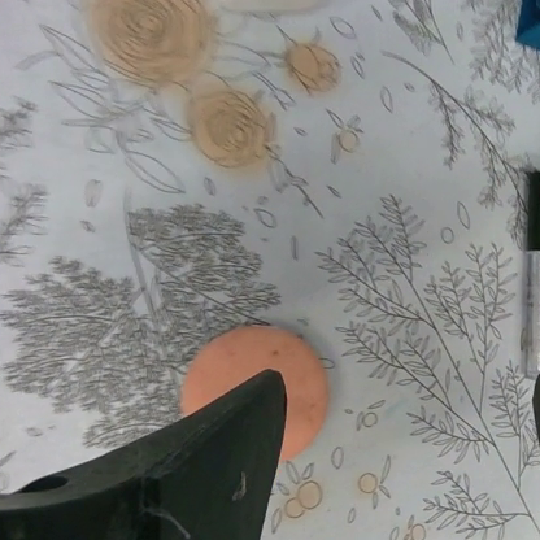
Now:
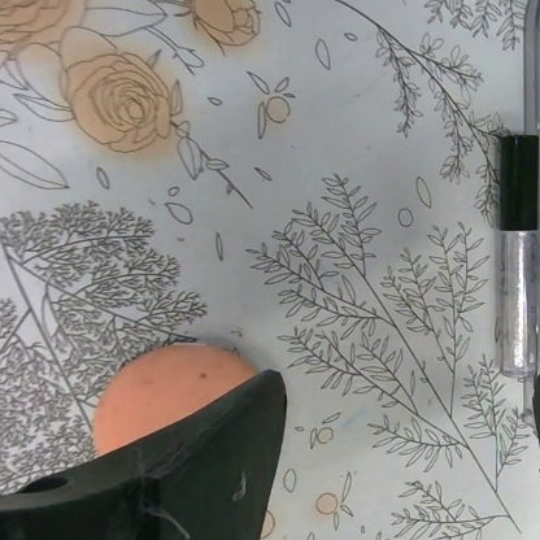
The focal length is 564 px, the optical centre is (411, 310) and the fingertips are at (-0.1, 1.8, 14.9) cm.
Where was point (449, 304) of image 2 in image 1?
[482, 313]
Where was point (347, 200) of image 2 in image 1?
[399, 217]
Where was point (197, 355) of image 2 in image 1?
[271, 335]
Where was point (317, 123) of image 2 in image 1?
[379, 154]
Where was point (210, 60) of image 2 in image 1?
[299, 100]
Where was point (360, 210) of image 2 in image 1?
[410, 226]
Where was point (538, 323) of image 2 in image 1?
out of view
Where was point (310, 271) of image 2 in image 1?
[366, 275]
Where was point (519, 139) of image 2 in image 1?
out of view
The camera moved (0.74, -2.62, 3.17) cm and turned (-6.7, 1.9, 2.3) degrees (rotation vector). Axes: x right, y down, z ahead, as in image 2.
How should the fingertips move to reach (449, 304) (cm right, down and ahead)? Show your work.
In image 1: (482, 313)
Lens distortion: small
With the camera's turn undone = (482, 313) rotated by (6.7, -1.9, -2.3) degrees = (462, 244)
Disparity in y = 244 - 304 = -60 px
Pixels from centre = 244 - 310 = -66 px
Depth = (focal length * move down - pixels from centre * move ahead) / disparity = (564 * (-2.62) - (-66) * 3.17) / (-60) = (-1477.68 - (-209.22)) / (-60) = -1268.46 / (-60) = 21.1 cm
Right of the camera = (x - centre x) * depth / focal length = (449 - 411) * 21.1 / 564 = 1.4 cm
Down from the camera = (y - centre y) * depth / focal length = (304 - 310) * 21.1 / 564 = -0.2 cm
From the fingertips = (right, down, depth) - fingertips = (1.4, -0.2, 21.1) - (-0.1, 1.8, 14.9) = (1.5, -2.0, 6.2) cm
Would closing now pinch that exact spot? no
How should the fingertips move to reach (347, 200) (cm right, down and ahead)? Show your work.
In image 1: (399, 217)
Lens distortion: small
With the camera's turn undone = (399, 217) rotated by (6.7, -1.9, -2.3) degrees = (375, 148)
Disparity in y = 148 - 200 = -52 px
Pixels from centre = 148 - 310 = -162 px
Depth = (focal length * move down - pixels from centre * move ahead) / disparity = (564 * (-2.62) - (-162) * 3.17) / (-52) = (-1477.68 - (-513.54)) / (-52) = -964.14 / (-52) = 18.5 cm
Right of the camera = (x - centre x) * depth / focal length = (347 - 411) * 18.5 / 564 = -2.1 cm
Down from the camera = (y - centre y) * depth / focal length = (200 - 310) * 18.5 / 564 = -3.6 cm
From the fingertips = (right, down, depth) - fingertips = (-2.1, -3.6, 18.5) - (-0.1, 1.8, 14.9) = (-2.0, -5.4, 3.6) cm
Would closing now pinch that exact spot? no
